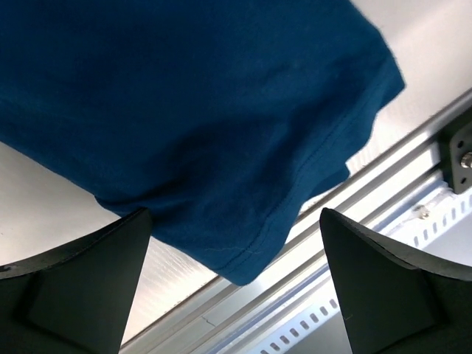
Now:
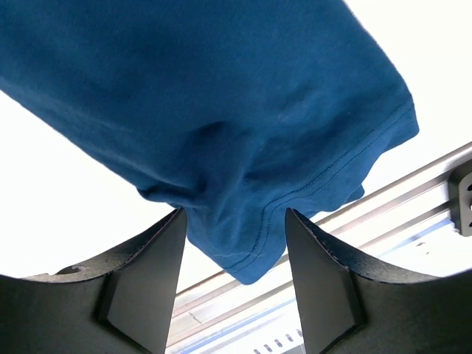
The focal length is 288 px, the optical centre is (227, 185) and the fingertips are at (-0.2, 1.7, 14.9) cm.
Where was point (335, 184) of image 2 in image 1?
[336, 151]
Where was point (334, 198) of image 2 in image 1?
[337, 166]
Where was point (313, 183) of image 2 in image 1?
[315, 154]
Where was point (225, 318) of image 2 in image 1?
[238, 318]
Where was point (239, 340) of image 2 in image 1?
[257, 337]
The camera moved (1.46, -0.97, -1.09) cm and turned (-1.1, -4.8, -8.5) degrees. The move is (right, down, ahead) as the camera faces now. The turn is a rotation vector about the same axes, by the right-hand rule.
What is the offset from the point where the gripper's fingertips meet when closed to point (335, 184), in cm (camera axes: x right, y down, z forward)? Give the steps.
In image 1: (336, 151)
Lens distortion: small
With the camera's turn undone = (336, 151) rotated by (1.1, 4.8, 8.5) degrees = (369, 163)
Disparity in x = 369 - 335 = 34 px
Pixels from centre = 369 - 227 = 142 px
Depth = (focal length × move right - pixels from centre × move ahead) / disparity = (288 × 1.46 - 142 × (-1.09)) / 34 = (420.48 - (-154.78)) / 34 = 575.26 / 34 = 16.9 cm
Right of the camera = (x - centre x) × depth / focal length = (335 - 227) × 16.9 / 288 = 6.3 cm
Down from the camera = (y - centre y) × depth / focal length = (184 - 185) × 16.9 / 288 = -0.1 cm
Offset = (right, down, depth) - fingertips = (6.3, -0.1, 16.9) - (-0.2, 1.7, 14.9) = (6.5, -1.8, 2.0) cm
Between the fingers? no
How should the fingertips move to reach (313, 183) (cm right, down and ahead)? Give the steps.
In image 1: (315, 154)
Lens distortion: small
With the camera's turn undone = (315, 154) rotated by (1.1, 4.8, 8.5) degrees = (346, 163)
Disparity in x = 346 - 313 = 33 px
Pixels from centre = 346 - 227 = 119 px
Depth = (focal length × move right - pixels from centre × move ahead) / disparity = (288 × 1.46 - 119 × (-1.09)) / 33 = (420.48 - (-129.71)) / 33 = 550.19 / 33 = 16.7 cm
Right of the camera = (x - centre x) × depth / focal length = (313 - 227) × 16.7 / 288 = 5.0 cm
Down from the camera = (y - centre y) × depth / focal length = (183 - 185) × 16.7 / 288 = -0.1 cm
Offset = (right, down, depth) - fingertips = (5.0, -0.1, 16.7) - (-0.2, 1.7, 14.9) = (5.2, -1.8, 1.8) cm
Between the fingers? no
